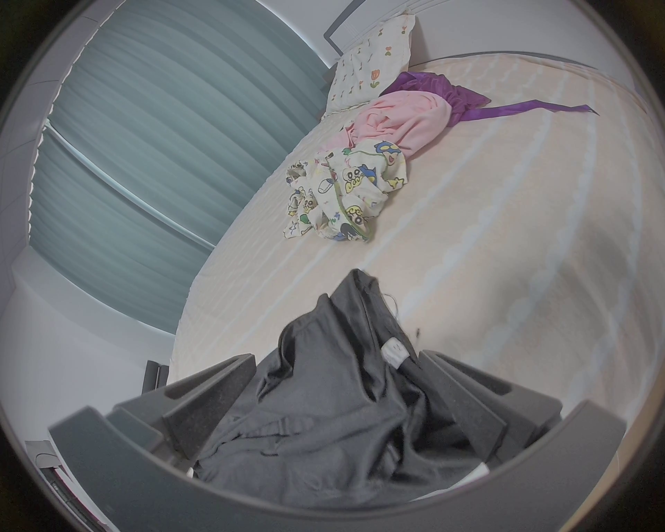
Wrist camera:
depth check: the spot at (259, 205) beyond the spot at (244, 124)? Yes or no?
no
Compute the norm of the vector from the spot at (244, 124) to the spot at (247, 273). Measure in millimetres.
1283
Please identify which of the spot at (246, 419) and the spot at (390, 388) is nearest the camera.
spot at (390, 388)
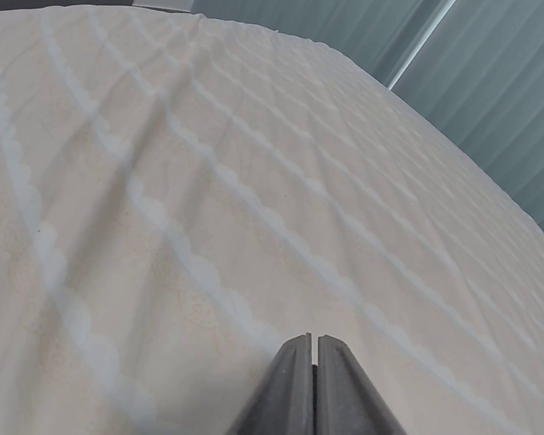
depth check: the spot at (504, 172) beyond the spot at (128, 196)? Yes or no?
yes
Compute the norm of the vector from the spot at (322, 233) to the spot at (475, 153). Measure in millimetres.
1287
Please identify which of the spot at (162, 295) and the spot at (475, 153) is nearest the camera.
spot at (162, 295)
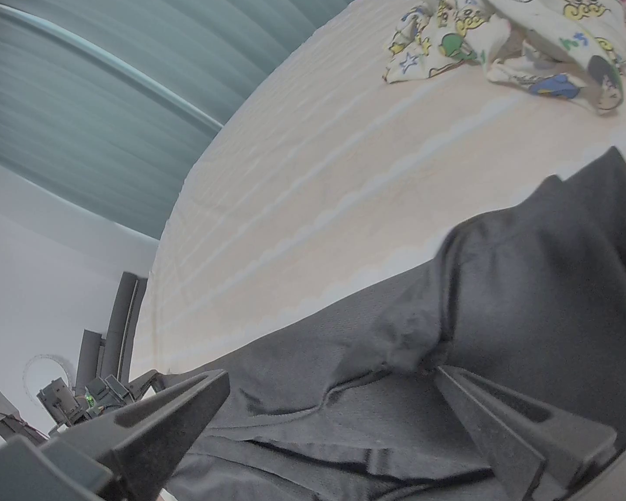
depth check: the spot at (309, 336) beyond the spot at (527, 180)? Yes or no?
yes
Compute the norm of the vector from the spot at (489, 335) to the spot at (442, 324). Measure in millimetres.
23
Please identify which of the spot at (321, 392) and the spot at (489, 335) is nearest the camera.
spot at (489, 335)
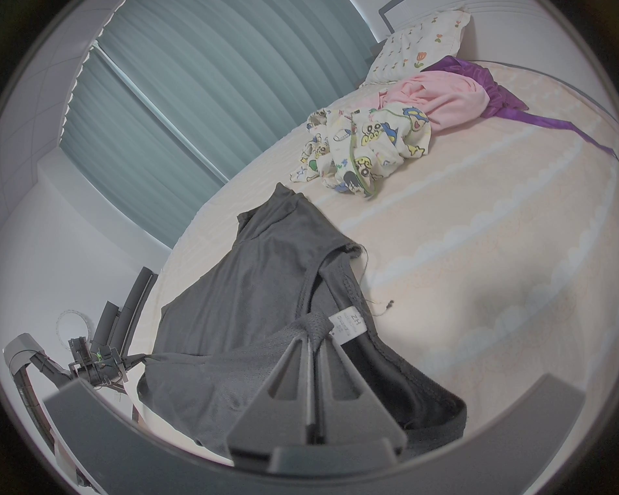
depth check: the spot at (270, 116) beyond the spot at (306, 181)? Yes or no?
yes
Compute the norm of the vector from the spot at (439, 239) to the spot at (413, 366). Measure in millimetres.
101
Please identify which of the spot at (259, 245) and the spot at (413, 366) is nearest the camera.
spot at (413, 366)
